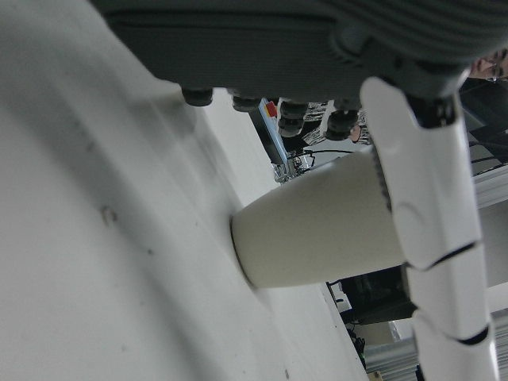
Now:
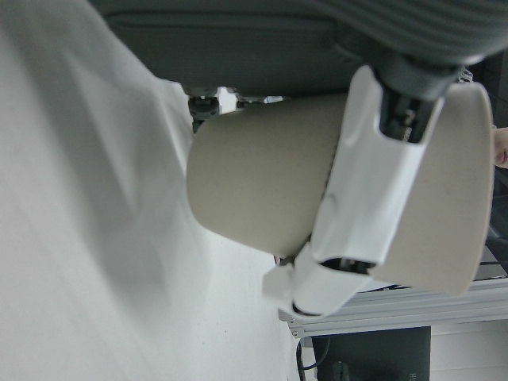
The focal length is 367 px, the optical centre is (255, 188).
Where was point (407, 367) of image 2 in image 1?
hidden
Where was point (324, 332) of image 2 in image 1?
hidden
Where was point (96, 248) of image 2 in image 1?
[225, 238]
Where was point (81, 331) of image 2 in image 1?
[235, 280]
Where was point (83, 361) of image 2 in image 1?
[241, 294]
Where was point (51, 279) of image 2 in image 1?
[221, 259]
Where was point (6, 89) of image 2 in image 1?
[180, 176]
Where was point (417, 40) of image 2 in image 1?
on the gripper
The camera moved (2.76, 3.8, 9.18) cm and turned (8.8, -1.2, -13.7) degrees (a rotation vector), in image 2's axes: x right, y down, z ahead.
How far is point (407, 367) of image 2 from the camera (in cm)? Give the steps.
In image 1: hidden, so can't triangulate
Estimated depth ≈ 103.3 cm
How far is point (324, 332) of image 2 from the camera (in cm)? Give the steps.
In image 1: hidden, so can't triangulate
Estimated depth ≈ 61.4 cm
